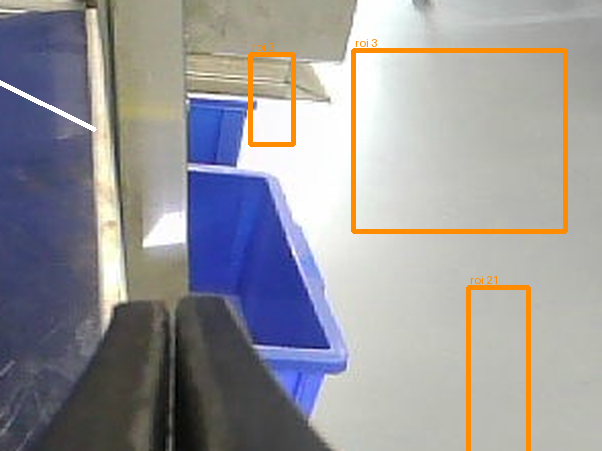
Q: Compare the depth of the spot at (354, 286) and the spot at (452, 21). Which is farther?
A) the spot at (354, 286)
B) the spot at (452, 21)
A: B)
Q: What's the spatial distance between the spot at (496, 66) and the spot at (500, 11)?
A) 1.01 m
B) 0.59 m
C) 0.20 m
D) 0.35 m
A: D)
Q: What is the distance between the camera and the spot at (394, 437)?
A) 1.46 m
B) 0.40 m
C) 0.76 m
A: A)
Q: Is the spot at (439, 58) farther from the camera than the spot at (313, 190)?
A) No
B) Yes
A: B)
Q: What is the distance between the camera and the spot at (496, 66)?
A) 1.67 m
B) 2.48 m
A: B)
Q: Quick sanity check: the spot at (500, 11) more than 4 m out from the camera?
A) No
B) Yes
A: A)
